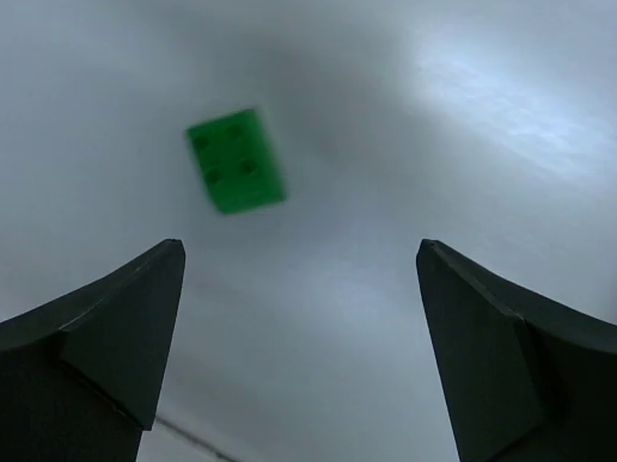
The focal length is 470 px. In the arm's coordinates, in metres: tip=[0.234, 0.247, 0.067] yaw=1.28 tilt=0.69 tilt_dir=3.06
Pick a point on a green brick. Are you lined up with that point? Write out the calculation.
Green brick: pixel (230, 145)
Spot straight below the gripper: (329, 196)
Error right in the picture: about -0.042 m
Error up in the picture: about 0.027 m
Picture right, in the arm's axes = (cos(yaw), sin(yaw)) = (cos(1.28), sin(1.28)) = (0.287, 0.958)
Picture up, in the arm's axes = (-sin(yaw), cos(yaw)) = (-0.958, 0.287)
Move = error right * picture right + error up * picture up = -0.042 * (0.287, 0.958) + 0.027 * (-0.958, 0.287) = (-0.038, -0.032) m
New position = tip + move = (0.234, 0.247) + (-0.038, -0.032) = (0.196, 0.215) m
Length of the move = sqrt((-0.038)^2 + (-0.032)^2) = 0.050 m
Lined up (within 0.02 m)? 0.050 >= 0.02, so no
